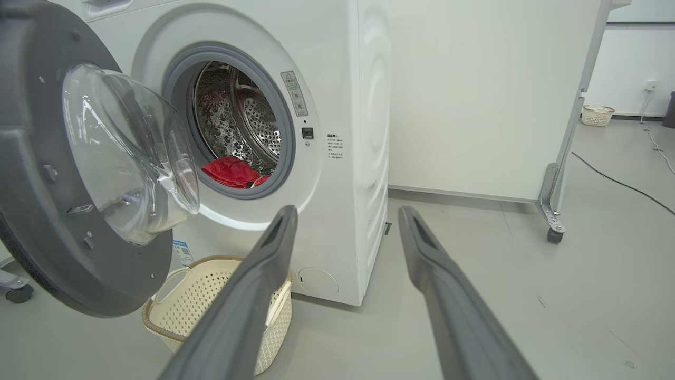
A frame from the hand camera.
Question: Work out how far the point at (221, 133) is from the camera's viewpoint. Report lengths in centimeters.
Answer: Around 66.9 centimeters.

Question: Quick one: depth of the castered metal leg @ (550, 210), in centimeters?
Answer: I'd estimate 91.9 centimeters.

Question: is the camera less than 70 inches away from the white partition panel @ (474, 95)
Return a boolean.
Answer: True

